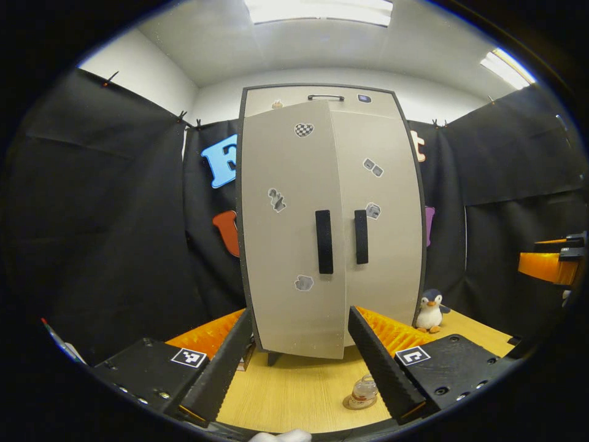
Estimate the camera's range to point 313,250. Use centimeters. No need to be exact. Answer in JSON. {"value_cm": 39}
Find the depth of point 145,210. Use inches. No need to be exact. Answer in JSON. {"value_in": 28}
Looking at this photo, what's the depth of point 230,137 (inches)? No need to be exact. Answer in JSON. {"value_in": 42}
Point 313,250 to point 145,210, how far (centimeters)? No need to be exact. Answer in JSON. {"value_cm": 83}
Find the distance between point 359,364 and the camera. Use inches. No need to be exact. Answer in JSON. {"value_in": 18}
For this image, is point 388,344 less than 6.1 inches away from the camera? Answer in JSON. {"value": true}
